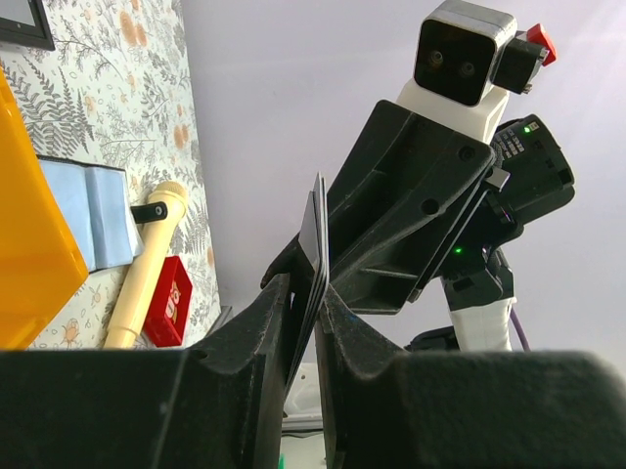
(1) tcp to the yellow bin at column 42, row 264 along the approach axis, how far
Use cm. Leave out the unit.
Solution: 4
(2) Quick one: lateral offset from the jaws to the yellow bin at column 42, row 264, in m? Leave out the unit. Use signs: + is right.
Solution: -0.15
